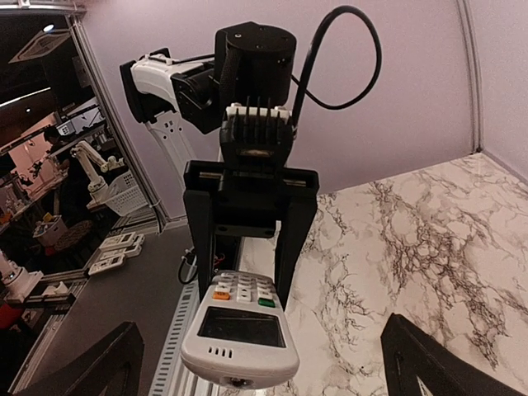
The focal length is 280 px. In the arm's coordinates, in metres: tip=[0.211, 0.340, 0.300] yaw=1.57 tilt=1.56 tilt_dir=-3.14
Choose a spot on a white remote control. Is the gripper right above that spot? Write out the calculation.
White remote control: at (237, 346)
Going straight down, the gripper lands at: (270, 350)
Gap right in the image ≈ -0.012 m
Gap up in the image ≈ 0.002 m
Image right, in the arm's axes = (cos(yaw), sin(yaw)) = (cos(1.57), sin(1.57)) = (0.001, 1.000)
Image up, in the arm's axes = (-sin(yaw), cos(yaw)) = (-1.000, 0.001)
Move = gap right × image right + gap up × image up = -0.012 × (0.001, 1.000) + 0.002 × (-1.000, 0.001) = (-0.002, -0.012) m
Goal = tip + move = (0.211, 0.340) + (-0.002, -0.012) = (0.209, 0.328) m
Length of the move = √((-0.002)² + (-0.012)²) = 0.012 m
Lined up (within 0.02 m)? 0.012 < 0.02, so yes
